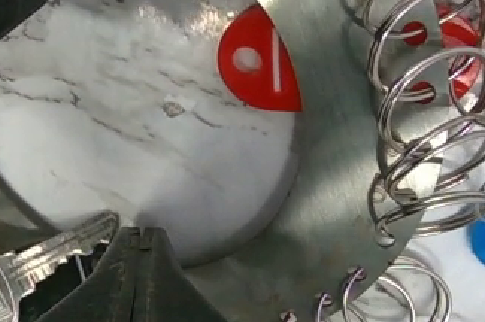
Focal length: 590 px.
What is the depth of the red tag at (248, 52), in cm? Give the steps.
Physical span ≈ 2.1 cm
Opposite edges: (233, 21), (277, 110)
Apparent span = √((277 - 233)² + (110 - 21)²) = 99 px
Distance from the camera = focal length · physical span / apparent span = 590 · 2.1 / 99 = 12.5 cm
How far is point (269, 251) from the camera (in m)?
0.14
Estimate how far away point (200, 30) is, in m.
0.12
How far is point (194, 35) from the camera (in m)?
0.12
